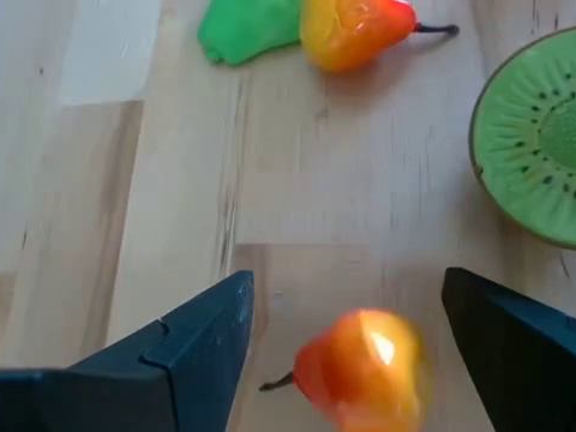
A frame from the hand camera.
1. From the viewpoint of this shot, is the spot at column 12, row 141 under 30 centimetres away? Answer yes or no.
yes
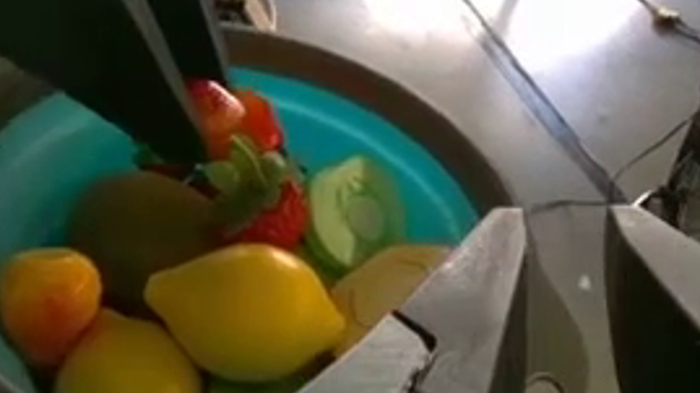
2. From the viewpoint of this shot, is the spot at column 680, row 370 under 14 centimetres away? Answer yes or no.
yes
